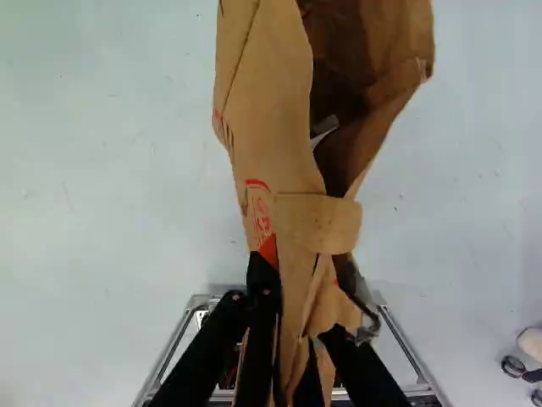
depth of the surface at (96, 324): 27.4 inches.
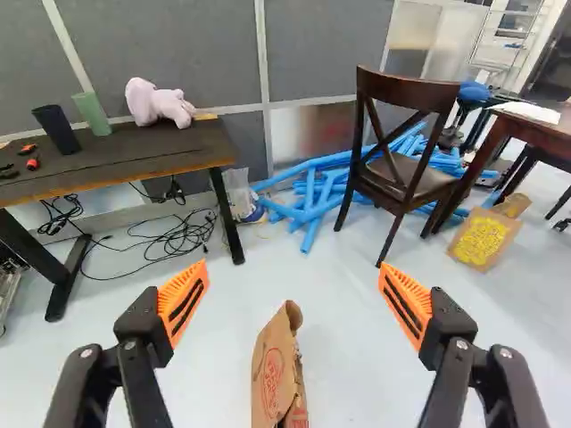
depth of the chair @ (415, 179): 33.9 inches.
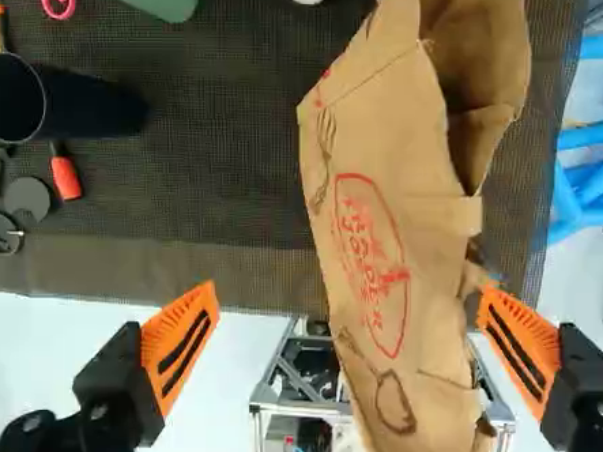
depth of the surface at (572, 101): 34.7 inches.
